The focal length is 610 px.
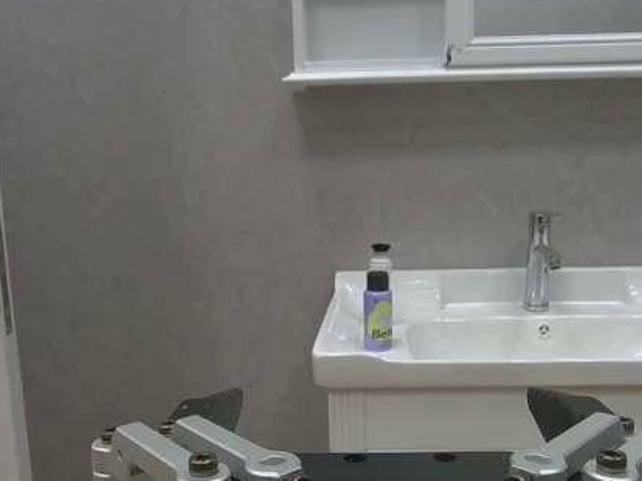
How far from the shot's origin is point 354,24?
44.97 inches

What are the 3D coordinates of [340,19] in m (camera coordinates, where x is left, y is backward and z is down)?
(-0.039, -1.143, -0.416)

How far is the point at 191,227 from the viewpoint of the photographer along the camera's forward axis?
1233 millimetres

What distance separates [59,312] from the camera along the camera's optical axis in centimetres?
128.3

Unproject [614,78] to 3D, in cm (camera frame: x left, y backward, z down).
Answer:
(-55.9, -111.6, -30.9)

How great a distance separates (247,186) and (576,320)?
67.6 centimetres

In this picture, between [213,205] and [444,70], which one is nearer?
[444,70]

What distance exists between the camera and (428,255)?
1.199 meters

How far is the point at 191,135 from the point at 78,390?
59.9 cm

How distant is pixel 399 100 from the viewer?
116.1cm

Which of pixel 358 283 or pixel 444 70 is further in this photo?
pixel 358 283

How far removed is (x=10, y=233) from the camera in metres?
1.244

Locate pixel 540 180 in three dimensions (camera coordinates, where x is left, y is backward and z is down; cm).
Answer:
(-43.1, -115.7, -11.7)

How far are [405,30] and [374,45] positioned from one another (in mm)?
64

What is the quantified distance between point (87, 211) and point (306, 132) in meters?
0.473

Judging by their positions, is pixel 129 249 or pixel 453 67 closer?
pixel 453 67

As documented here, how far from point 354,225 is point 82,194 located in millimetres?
551

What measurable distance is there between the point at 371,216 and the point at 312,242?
13.0 cm

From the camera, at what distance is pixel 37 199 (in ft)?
4.103

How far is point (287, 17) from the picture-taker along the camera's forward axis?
1.159 meters

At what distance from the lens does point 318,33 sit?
1.150 metres
